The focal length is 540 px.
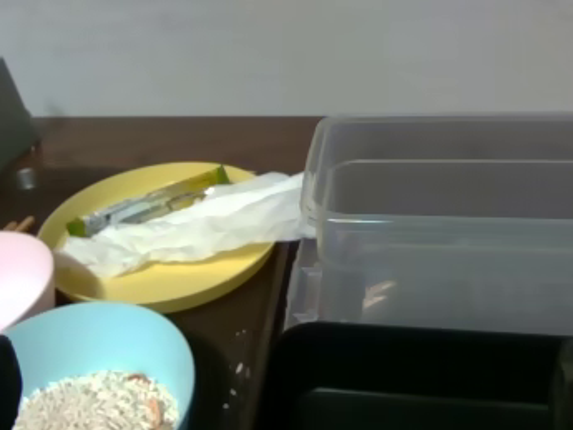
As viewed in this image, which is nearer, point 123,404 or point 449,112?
point 123,404

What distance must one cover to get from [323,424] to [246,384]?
0.05m

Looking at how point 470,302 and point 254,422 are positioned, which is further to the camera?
point 470,302

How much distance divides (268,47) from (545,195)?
1.094 feet

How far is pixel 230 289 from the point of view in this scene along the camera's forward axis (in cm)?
36.7

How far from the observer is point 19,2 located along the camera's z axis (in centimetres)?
59.2

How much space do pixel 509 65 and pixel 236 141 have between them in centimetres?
29.4

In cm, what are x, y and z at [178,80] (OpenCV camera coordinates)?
(-12.5, -15.6, 61.5)

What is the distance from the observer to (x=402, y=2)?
53.6 centimetres

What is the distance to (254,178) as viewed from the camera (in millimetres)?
419

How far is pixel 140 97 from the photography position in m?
0.63

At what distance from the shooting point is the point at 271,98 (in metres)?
0.61

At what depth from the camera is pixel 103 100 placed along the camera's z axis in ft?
2.11

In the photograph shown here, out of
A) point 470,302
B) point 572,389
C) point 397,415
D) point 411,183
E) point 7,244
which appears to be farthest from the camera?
point 411,183

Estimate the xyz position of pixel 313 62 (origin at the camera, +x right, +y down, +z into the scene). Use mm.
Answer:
(29, -167, 582)

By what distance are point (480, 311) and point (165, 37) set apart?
1.479 ft

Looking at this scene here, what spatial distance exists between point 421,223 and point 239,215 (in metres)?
0.15

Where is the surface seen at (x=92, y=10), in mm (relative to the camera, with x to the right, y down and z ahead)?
(-217, -228, 586)

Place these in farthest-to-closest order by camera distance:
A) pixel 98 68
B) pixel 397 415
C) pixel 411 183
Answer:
pixel 98 68, pixel 411 183, pixel 397 415

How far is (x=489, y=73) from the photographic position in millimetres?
562

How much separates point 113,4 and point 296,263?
387mm

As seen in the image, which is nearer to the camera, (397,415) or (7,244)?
(397,415)

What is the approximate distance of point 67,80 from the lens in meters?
0.64
